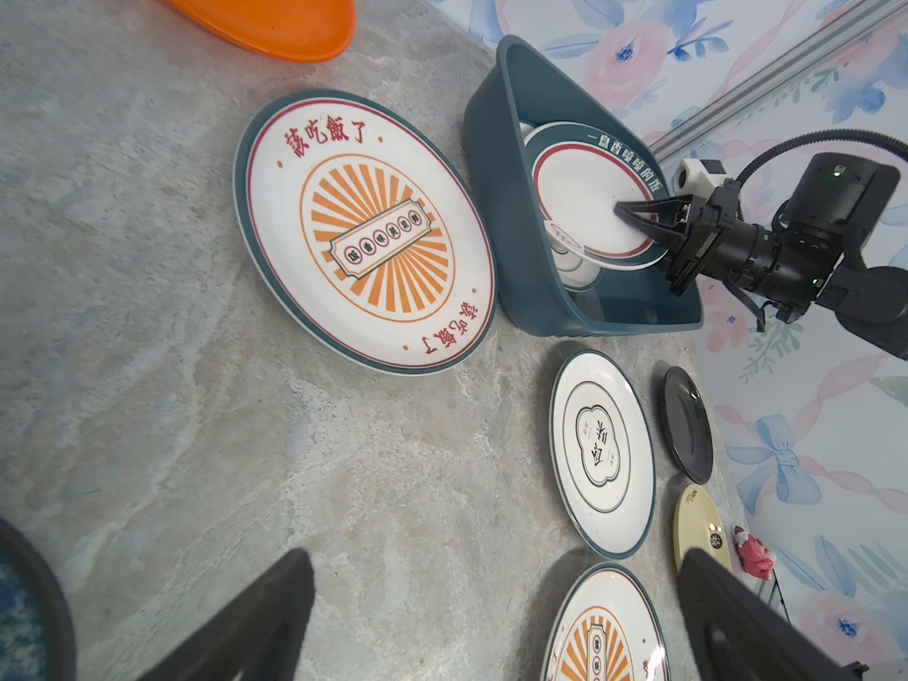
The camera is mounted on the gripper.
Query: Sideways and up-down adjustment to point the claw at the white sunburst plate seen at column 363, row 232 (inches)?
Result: 3.6 in left and 1.5 in up, roughly.
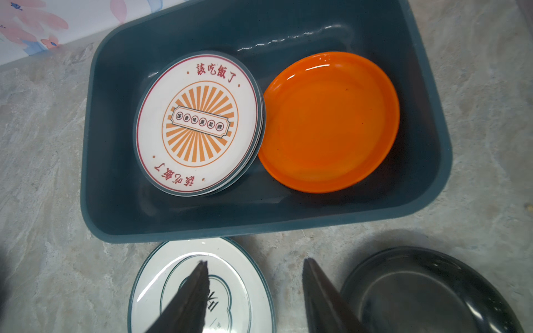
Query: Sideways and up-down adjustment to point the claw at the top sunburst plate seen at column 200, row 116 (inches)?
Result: 2.9 in left and 1.3 in up, roughly.
